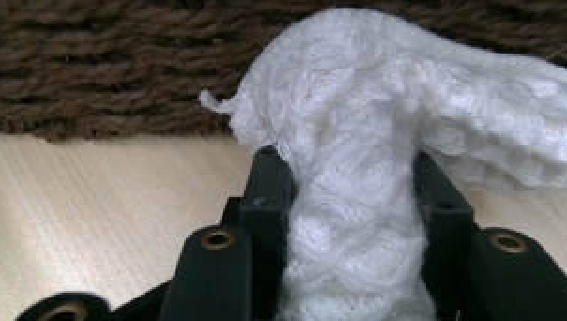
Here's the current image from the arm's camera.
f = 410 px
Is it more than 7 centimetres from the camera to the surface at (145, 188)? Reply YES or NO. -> YES
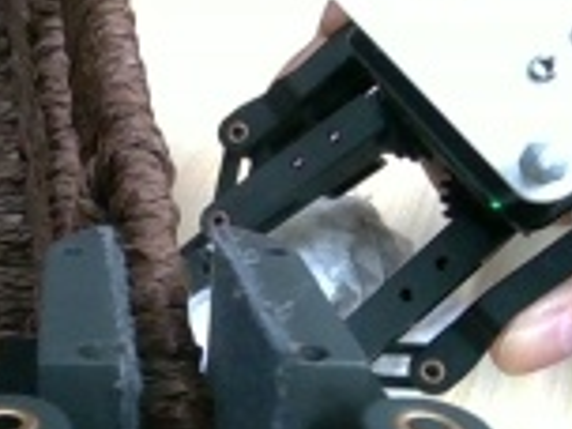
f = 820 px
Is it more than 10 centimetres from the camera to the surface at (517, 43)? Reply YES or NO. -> YES
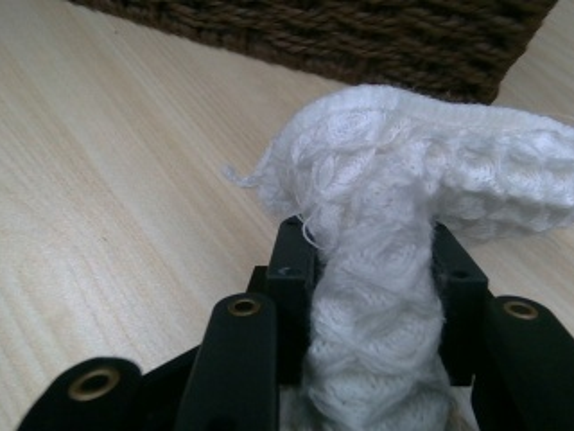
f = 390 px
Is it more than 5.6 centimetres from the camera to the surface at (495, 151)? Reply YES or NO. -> YES
